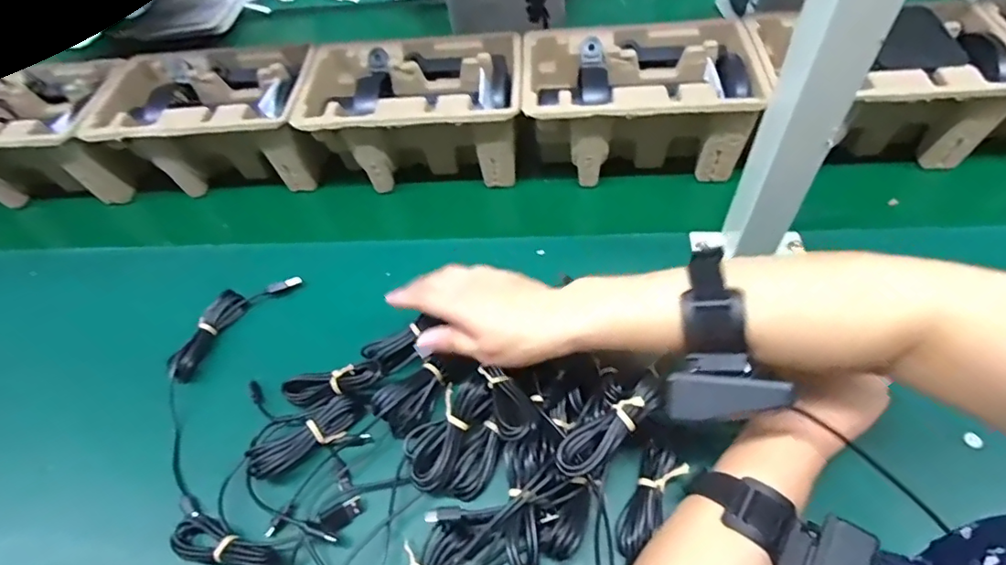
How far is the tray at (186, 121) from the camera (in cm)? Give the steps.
Opposite edges: (76, 133), (326, 156)
Actual size ≈ 28.7 cm
Size in the image = √((326 − 76)² + (156 − 133)²) = 251 px
Focal length ≈ 530 px
Depth = focal length × actual size / size in the image = 530 × 28.7 / 251 = 60.6 cm
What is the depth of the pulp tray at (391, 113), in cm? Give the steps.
Opposite edges: (288, 121), (519, 110)
Actual size ≈ 25.7 cm
Size in the image = √((519 − 288)² + (121 − 110)²) = 231 px
Depth = focal length × actual size / size in the image = 530 × 25.7 / 231 = 59.0 cm
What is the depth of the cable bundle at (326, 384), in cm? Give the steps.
Opposite edges: (284, 395), (384, 374)
Actual size ≈ 8.1 cm
Size in the image = √((384 − 284)² + (395 − 374)²) = 102 px
Depth = focal length × actual size / size in the image = 530 × 8.1 / 102 = 42.1 cm
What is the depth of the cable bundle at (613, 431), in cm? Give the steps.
Opposite edges: (557, 468), (660, 394)
Actual size ≈ 8.4 cm
Size in the image = √((660 − 557)² + (468 − 394)²) = 127 px
Depth = focal length × actual size / size in the image = 530 × 8.4 / 127 = 35.1 cm
